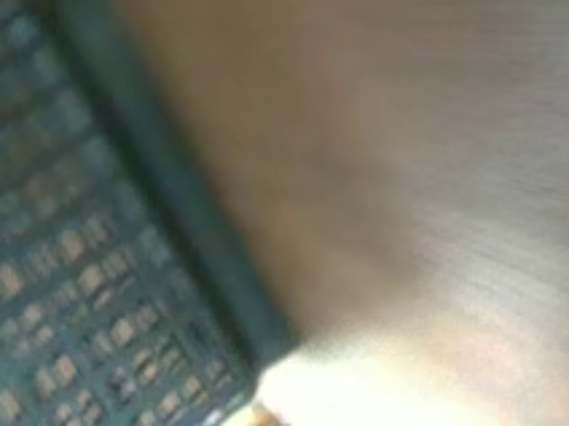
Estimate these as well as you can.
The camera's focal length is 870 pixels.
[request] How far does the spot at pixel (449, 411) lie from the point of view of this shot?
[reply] About 39.0 cm.
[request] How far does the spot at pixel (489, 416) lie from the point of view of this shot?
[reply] About 34.5 cm.
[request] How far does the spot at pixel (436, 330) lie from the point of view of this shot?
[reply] About 34.2 cm.
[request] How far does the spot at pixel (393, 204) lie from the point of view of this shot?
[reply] About 30.5 cm.
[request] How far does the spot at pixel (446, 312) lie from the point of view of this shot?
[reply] About 32.2 cm.
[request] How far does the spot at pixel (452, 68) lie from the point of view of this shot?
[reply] About 21.9 cm.
